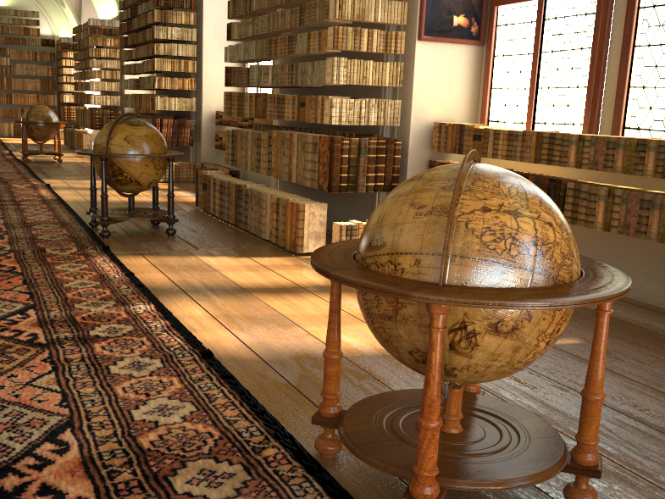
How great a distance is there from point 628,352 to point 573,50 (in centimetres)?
338

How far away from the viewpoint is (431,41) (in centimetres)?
826

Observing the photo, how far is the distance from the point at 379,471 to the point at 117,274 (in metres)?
4.10

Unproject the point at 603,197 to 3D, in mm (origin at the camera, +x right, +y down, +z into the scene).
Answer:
(2226, -423, 6300)

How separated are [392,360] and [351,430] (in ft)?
5.64

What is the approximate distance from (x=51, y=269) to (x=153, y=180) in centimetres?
235

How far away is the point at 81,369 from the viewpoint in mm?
4339

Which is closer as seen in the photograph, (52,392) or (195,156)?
(52,392)

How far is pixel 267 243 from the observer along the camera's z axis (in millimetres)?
8794

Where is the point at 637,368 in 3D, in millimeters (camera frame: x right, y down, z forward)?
(1985, 775, 4969)

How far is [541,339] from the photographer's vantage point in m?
2.85

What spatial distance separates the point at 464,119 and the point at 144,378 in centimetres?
557

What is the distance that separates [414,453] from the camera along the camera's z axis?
302 centimetres

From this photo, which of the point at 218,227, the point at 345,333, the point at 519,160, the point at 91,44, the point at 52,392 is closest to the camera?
the point at 52,392

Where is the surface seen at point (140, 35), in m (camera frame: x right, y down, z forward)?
(-4.03, -4.48, 15.68)

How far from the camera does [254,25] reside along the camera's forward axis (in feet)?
32.4

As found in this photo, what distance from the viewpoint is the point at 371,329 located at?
3.08 meters

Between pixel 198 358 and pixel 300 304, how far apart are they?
64.8 inches

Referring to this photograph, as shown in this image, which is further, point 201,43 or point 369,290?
point 201,43

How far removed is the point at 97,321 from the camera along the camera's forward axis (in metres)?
5.31

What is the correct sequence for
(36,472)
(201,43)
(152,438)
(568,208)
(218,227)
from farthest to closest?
(201,43) → (218,227) → (568,208) → (152,438) → (36,472)

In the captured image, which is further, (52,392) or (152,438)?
(52,392)

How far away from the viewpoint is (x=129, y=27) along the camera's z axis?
16587mm
